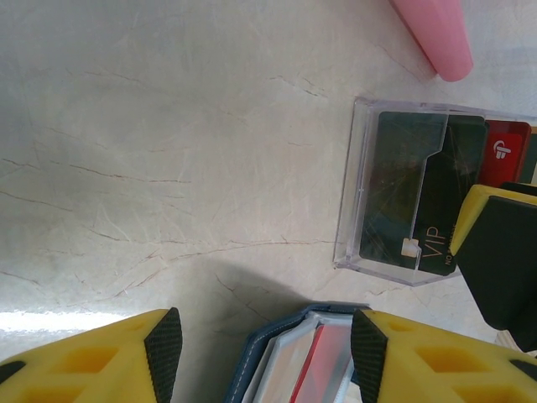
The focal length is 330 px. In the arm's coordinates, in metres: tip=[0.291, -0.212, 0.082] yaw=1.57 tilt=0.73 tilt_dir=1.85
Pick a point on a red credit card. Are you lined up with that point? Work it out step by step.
Red credit card: pixel (508, 142)
Spot straight below the gripper: (167, 255)
Offset right in the picture ≈ 0.170 m
Offset up in the picture ≈ 0.041 m
Picture right, in the arm's axes = (cos(yaw), sin(yaw)) = (cos(1.57), sin(1.57)) = (0.001, 1.000)
Picture up, in the arm's axes = (-sin(yaw), cos(yaw)) = (-1.000, 0.001)
Move = offset right * picture right + offset up * picture up = 0.170 * (0.001, 1.000) + 0.041 * (-1.000, 0.001) = (-0.041, 0.170) m
New position = tip + move = (0.291, -0.212) + (-0.041, 0.170) = (0.250, -0.042) m
Distance to move = sqrt((-0.041)^2 + 0.170^2) = 0.175 m
Lined up (within 0.02 m)? 0.175 >= 0.02, so no
